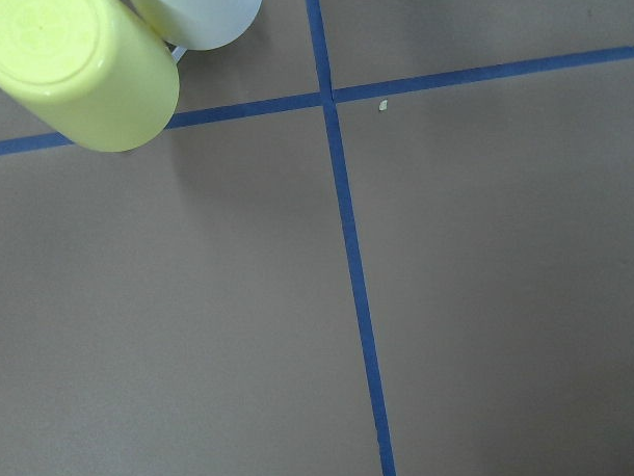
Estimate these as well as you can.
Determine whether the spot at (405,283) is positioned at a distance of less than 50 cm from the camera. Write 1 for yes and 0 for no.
1
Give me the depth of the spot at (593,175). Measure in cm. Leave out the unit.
36.1
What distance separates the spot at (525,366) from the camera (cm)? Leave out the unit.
36.5
